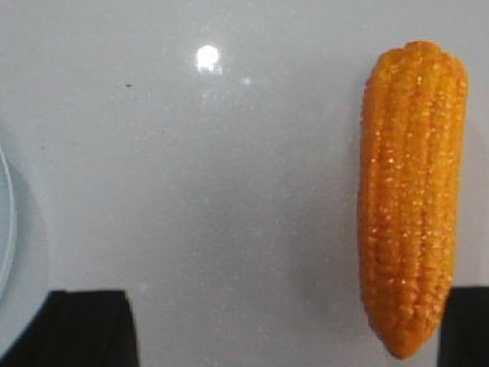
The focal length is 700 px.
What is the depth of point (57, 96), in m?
0.378
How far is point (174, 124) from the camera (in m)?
0.362
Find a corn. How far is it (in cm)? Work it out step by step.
Position in the image: (412, 111)
Endpoints: (395, 356), (419, 41)
Apparent span = √((419 - 395)² + (356 - 41)²) = 316 px
Actual span ≈ 13.7 cm
Distance from the camera = focal length · actual span / apparent span = 700 · 13.7 / 316 = 30.3 cm
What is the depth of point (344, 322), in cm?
31.5
